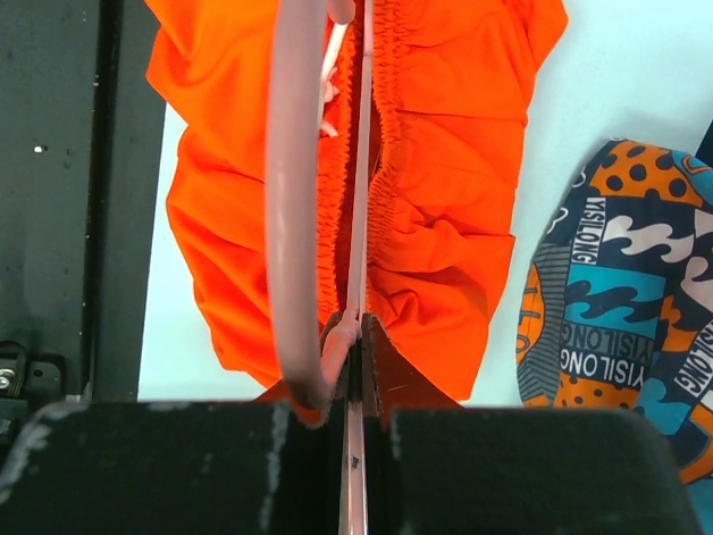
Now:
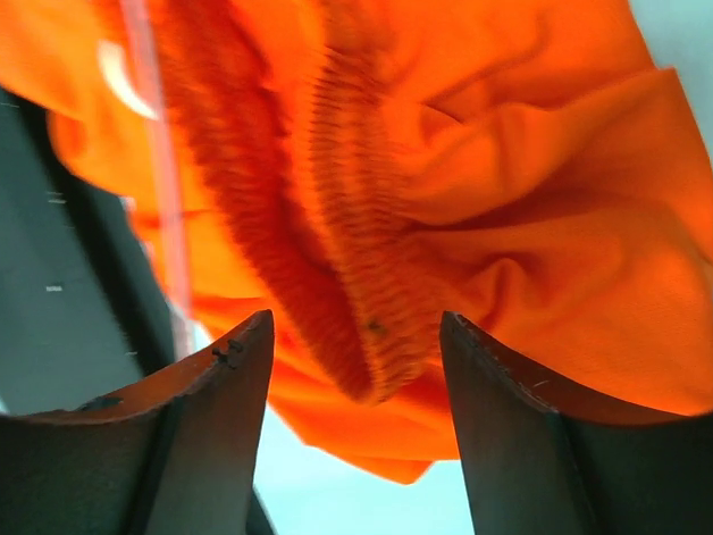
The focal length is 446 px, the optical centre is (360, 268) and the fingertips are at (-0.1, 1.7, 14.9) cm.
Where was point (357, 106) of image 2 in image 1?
[390, 195]
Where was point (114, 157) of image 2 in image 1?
[210, 106]
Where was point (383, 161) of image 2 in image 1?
[385, 229]
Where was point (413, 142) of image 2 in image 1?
[403, 226]
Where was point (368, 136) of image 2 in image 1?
[386, 214]
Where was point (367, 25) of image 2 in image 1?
[404, 157]
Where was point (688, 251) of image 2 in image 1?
[486, 320]
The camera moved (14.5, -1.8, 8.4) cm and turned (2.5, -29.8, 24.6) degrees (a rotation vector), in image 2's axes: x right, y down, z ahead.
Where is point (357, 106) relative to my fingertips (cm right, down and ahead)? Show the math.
Match in image 1: (390, 195)
Lens distortion: small
Corrected for the turn = (390, 195) rotated by (-2.5, 29.8, -24.6) degrees = (608, 142)
Parallax in x = 608 - 357 = 251 px
Pixels from centre = 608 - 360 = 248 px
Depth = (focal length · move right - pixels from centre · move ahead) / parallax = (446 · 14.5 - 248 · 8.4) / 251 = (6467 - 2083.2) / 251 = 4383.8 / 251 = 17.5 cm
Right of the camera = (x - centre x) · depth / focal length = (357 - 360) · 17.5 / 446 = -0.1 cm
Down from the camera = (y - centre y) · depth / focal length = (106 - 268) · 17.5 / 446 = -6.4 cm
Offset = (right, down, depth) - fingertips = (-0.1, -6.4, 17.5) - (-0.1, 1.7, 14.9) = (0.0, -8.1, 2.6) cm
Would closing now pinch that exact spot? no
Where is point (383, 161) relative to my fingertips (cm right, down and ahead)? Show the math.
Match in image 1: (385, 229)
Lens distortion: small
Corrected for the turn = (385, 229) rotated by (-2.5, 29.8, -24.6) degrees = (621, 180)
Parallax in x = 621 - 383 = 238 px
Pixels from centre = 621 - 360 = 261 px
Depth = (focal length · move right - pixels from centre · move ahead) / parallax = (446 · 14.5 - 261 · 8.4) / 238 = (6467 - 2192.4) / 238 = 4274.6 / 238 = 18.0 cm
Right of the camera = (x - centre x) · depth / focal length = (383 - 360) · 18.0 / 446 = 0.9 cm
Down from the camera = (y - centre y) · depth / focal length = (161 - 268) · 18.0 / 446 = -4.3 cm
Offset = (right, down, depth) - fingertips = (0.9, -4.3, 18.0) - (-0.1, 1.7, 14.9) = (1.0, -6.0, 3.1) cm
Would closing now pinch that exact spot? no
